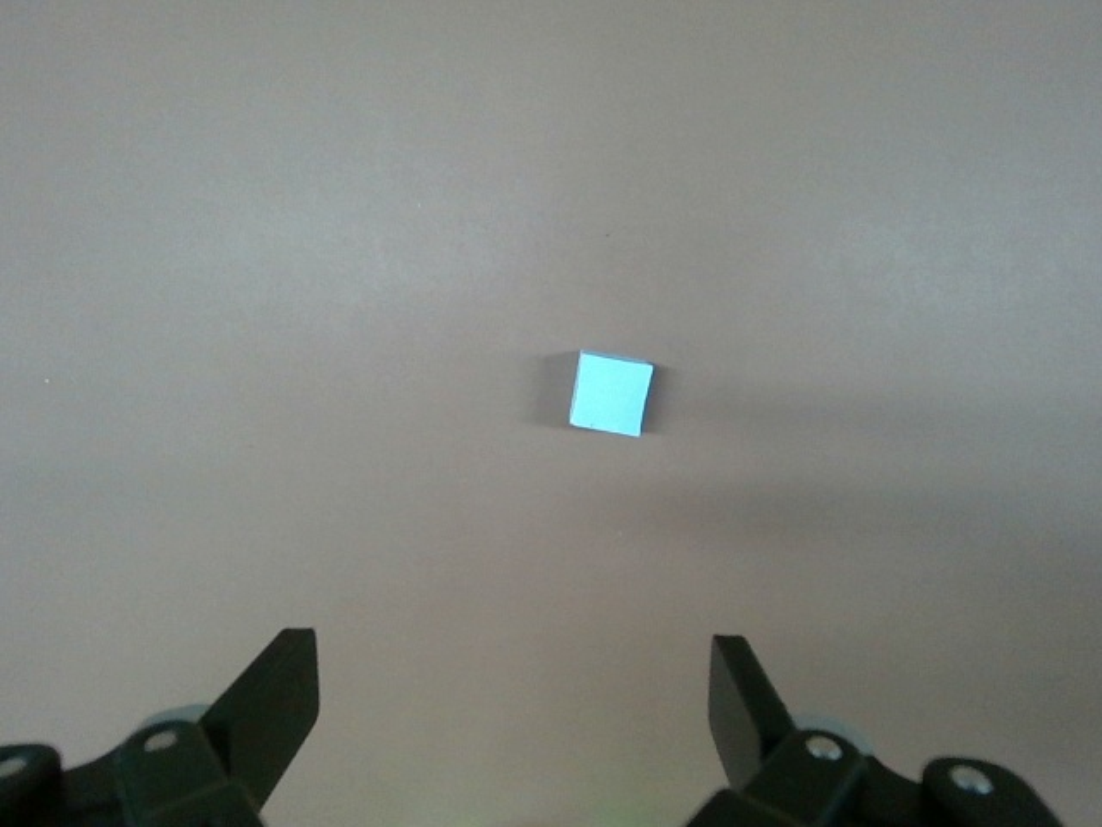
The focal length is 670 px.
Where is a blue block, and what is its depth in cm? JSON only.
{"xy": [613, 383], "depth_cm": 54.5}
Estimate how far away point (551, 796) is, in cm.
67.2
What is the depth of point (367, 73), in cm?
56.9
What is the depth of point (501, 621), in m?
0.644
